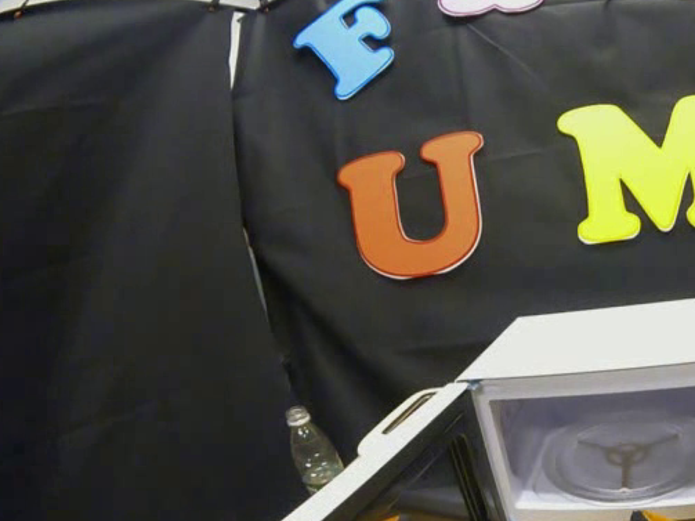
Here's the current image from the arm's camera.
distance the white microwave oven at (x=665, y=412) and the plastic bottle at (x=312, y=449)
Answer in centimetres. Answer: 47.5 centimetres or so.
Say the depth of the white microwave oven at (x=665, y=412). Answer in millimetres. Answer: Approximately 439 millimetres.
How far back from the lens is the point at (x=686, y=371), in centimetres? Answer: About 27.5 centimetres.
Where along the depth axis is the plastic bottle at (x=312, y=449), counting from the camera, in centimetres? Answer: It's roughly 50.3 centimetres from the lens.
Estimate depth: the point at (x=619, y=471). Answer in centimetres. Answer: That's 38.8 centimetres.
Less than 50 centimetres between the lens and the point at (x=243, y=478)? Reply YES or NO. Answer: NO
